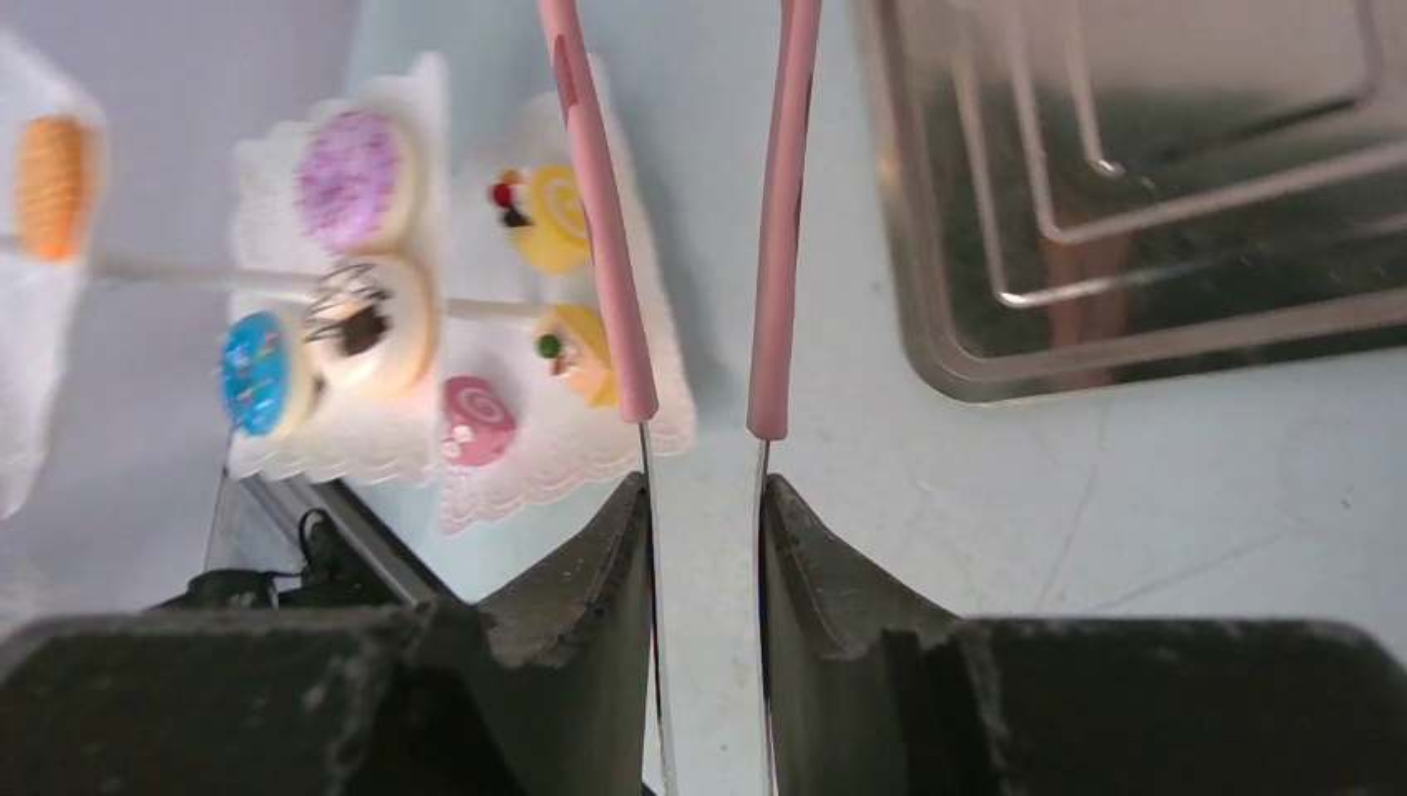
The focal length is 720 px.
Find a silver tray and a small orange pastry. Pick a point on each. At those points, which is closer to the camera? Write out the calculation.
Silver tray: at (1140, 150), depth: about 27.9 cm
Small orange pastry: at (55, 181), depth: about 23.0 cm
Depths: 23.0 < 27.9
Answer: small orange pastry
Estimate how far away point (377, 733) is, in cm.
3.4
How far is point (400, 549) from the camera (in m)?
0.581
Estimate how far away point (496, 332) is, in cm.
50.0
